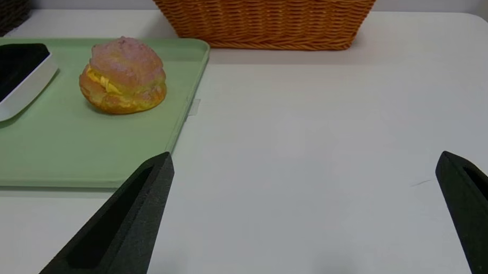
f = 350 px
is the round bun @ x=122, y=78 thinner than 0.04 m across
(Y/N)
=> N
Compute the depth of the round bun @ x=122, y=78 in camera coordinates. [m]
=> 0.314 m
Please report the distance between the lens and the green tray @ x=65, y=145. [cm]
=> 30.1 cm
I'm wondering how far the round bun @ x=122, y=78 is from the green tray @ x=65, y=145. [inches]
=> 3.0 in
